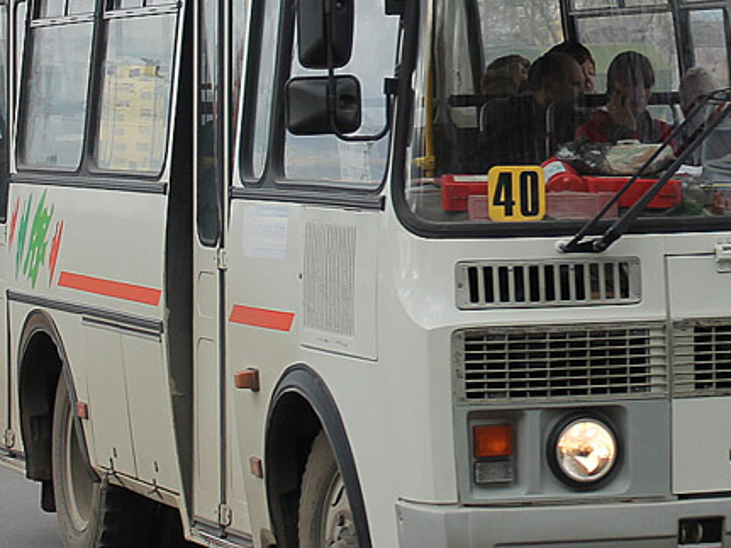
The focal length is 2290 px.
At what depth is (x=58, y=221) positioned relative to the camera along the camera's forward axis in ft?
33.2

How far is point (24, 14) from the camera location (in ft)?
35.8

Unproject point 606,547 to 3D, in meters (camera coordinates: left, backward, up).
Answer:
(-0.68, -6.51, -0.77)

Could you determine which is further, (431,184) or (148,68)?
(148,68)

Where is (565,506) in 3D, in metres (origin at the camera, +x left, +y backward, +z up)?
(-0.57, -6.51, -0.66)

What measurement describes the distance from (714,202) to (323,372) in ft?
4.52

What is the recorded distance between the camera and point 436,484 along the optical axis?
6.50 meters

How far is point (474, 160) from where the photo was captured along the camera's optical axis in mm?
6617

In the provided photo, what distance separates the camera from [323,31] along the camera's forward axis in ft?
21.7

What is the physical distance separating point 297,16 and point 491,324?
1203mm

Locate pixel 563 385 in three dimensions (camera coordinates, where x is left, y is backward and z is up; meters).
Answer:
(-0.56, -6.49, -0.32)

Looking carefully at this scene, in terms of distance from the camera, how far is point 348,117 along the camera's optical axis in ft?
22.4

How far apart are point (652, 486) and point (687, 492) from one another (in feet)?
0.36

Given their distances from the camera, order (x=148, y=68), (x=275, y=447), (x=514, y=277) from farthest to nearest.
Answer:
(x=148, y=68), (x=275, y=447), (x=514, y=277)

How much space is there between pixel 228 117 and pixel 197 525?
1.54m

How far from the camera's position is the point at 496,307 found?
6476 millimetres

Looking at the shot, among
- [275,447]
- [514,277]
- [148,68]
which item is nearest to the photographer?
[514,277]

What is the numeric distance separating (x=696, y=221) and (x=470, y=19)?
885 millimetres

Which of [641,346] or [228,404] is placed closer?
[641,346]

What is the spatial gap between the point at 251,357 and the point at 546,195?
1712 mm

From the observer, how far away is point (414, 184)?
21.8 ft

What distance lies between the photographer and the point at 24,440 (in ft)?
35.2

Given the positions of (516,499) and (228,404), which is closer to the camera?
(516,499)
